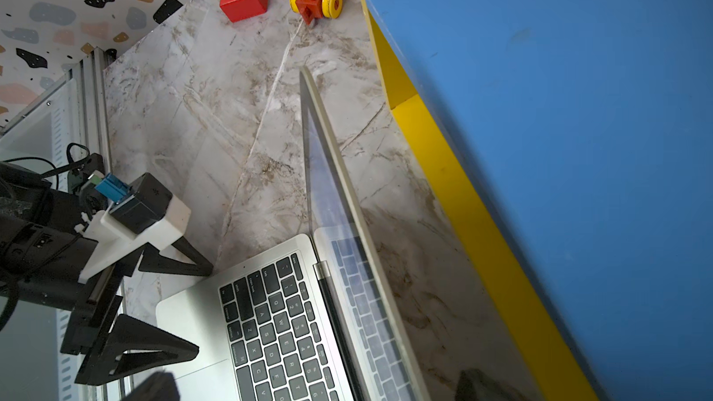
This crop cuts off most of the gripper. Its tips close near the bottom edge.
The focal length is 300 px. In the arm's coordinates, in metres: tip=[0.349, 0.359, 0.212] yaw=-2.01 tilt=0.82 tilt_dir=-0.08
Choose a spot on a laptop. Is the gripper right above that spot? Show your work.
Laptop: pixel (304, 400)
Spot straight below the gripper: (393, 338)
Gap right in the picture ≈ -0.084 m
Gap up in the picture ≈ -0.054 m
Picture right, in the arm's axes = (cos(yaw), sin(yaw)) = (cos(-2.01), sin(-2.01)) = (-0.425, -0.905)
Picture up, in the arm's axes = (-sin(yaw), cos(yaw)) = (0.905, -0.425)
Move = gap right · picture right + gap up · picture up = -0.084 · (-0.425, -0.905) + (-0.054) · (0.905, -0.425) = (-0.013, 0.099) m
New position = tip + move = (0.349, 0.359) + (-0.013, 0.099) = (0.336, 0.458) m
Distance to move = √((-0.013)² + 0.099²) = 0.100 m
Lined up (within 0.02 m)? 0.100 ≥ 0.02, so no
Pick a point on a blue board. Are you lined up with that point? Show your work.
Blue board: pixel (576, 61)
Spot straight below the gripper: (393, 338)
Gap right in the picture ≈ 0.103 m
Gap up in the picture ≈ 0.120 m
Picture right, in the arm's axes = (cos(yaw), sin(yaw)) = (cos(-2.01), sin(-2.01)) = (-0.425, -0.905)
Picture up, in the arm's axes = (-sin(yaw), cos(yaw)) = (0.905, -0.425)
Move = gap right · picture right + gap up · picture up = 0.103 · (-0.425, -0.905) + 0.120 · (0.905, -0.425) = (0.065, -0.144) m
New position = tip + move = (0.349, 0.359) + (0.065, -0.144) = (0.414, 0.215) m
Distance to move = √(0.065² + (-0.144)²) = 0.158 m
Lined up (within 0.02 m)? 0.158 ≥ 0.02, so no
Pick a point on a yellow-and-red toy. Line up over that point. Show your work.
Yellow-and-red toy: pixel (313, 6)
Spot straight below the gripper: (393, 338)
Gap right in the picture ≈ -0.067 m
Gap up in the picture ≈ 0.338 m
Picture right, in the arm's axes = (cos(yaw), sin(yaw)) = (cos(-2.01), sin(-2.01)) = (-0.425, -0.905)
Picture up, in the arm's axes = (-sin(yaw), cos(yaw)) = (0.905, -0.425)
Move = gap right · picture right + gap up · picture up = -0.067 · (-0.425, -0.905) + 0.338 · (0.905, -0.425) = (0.334, -0.083) m
New position = tip + move = (0.349, 0.359) + (0.334, -0.083) = (0.683, 0.276) m
Distance to move = √(0.334² + (-0.083)²) = 0.344 m
Already lined up (within 0.02 m)? 0.344 ≥ 0.02, so no
